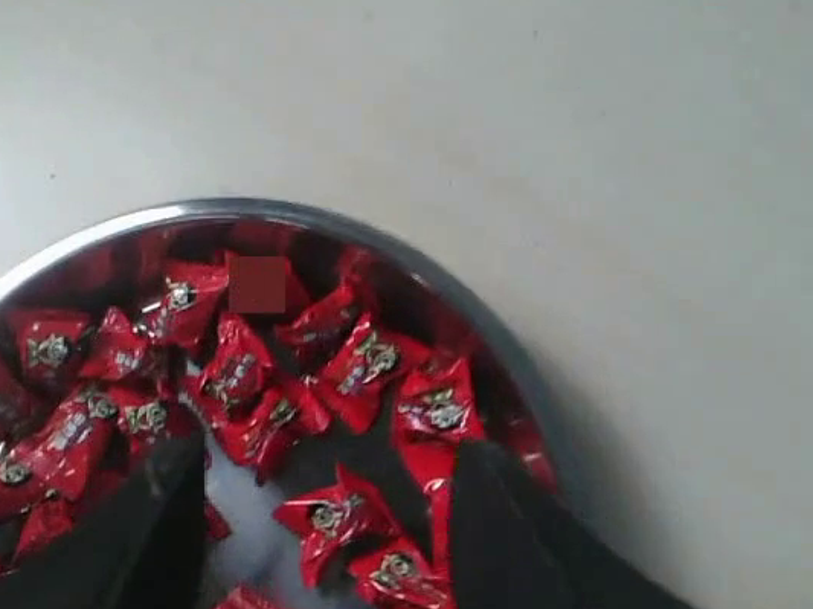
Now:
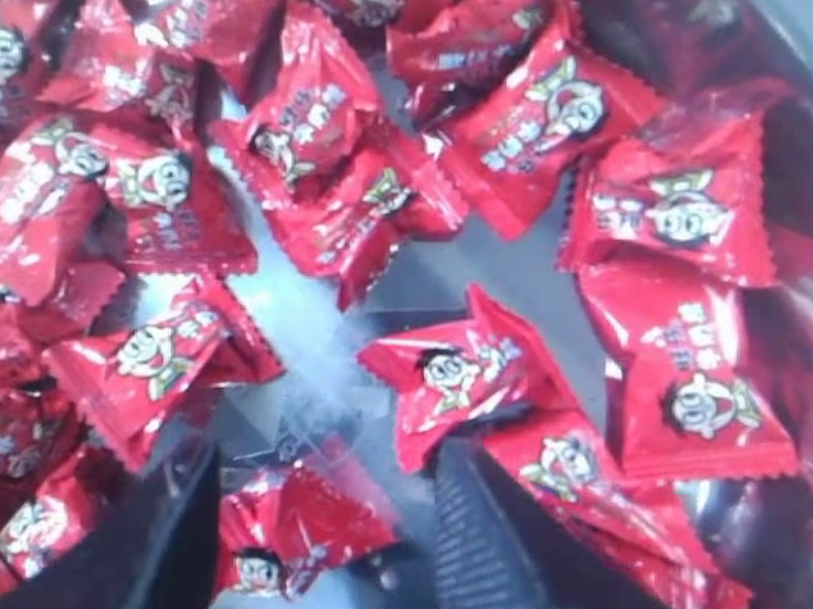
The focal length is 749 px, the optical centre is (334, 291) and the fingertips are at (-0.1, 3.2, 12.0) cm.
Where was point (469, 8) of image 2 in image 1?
[319, 307]
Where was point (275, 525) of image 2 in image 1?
out of view
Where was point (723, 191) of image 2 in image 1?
[458, 399]
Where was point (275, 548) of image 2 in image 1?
out of view
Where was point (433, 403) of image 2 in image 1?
[319, 540]
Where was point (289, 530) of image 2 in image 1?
out of view
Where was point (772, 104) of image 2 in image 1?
[472, 350]
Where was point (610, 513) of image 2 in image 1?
[421, 594]
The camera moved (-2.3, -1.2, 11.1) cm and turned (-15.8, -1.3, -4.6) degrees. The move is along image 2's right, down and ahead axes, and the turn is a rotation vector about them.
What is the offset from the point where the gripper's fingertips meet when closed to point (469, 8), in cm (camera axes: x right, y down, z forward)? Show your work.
Match in image 1: (319, 307)
Lens distortion: small
With the camera's turn undone = (319, 307) rotated by (15.8, 1.3, 4.6) degrees = (343, 96)
Shift in x = 343 - 469 = -126 px
Pixels from centre = 343 - 334 = 9 px
Depth = (focal length * move right - pixels from centre * move ahead) / shift = (749 * (-2.3) - 9 * 11.1) / (-126) = (-1722.7 - 99.9) / (-126) = -1822.6 / (-126) = 14.5 cm
Right of the camera = (x - centre x) * depth / focal length = (469 - 334) * 14.5 / 749 = 2.6 cm
Down from the camera = (y - centre y) * depth / focal length = (8 - 291) * 14.5 / 749 = -5.5 cm
From the fingertips = (right, down, depth) - fingertips = (2.6, -5.5, 14.5) - (-0.1, 3.2, 12.0) = (2.7, -8.7, 2.5) cm
If I closed now, would that point be between the fingertips? no
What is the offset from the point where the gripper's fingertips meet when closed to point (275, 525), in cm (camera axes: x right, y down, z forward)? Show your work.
Match in image 1: out of view, so can't triangulate
Depth: about 14.4 cm
Right of the camera = (x - centre x) * depth / focal length = (275 - 334) * 14.4 / 749 = -1.1 cm
Down from the camera = (y - centre y) * depth / focal length = (525 - 291) * 14.4 / 749 = 4.5 cm
From the fingertips = (right, down, depth) - fingertips = (-1.1, 4.5, 14.4) - (-0.1, 3.2, 12.0) = (-1.0, 1.3, 2.4) cm
If I closed now, would that point be between the fingertips? no
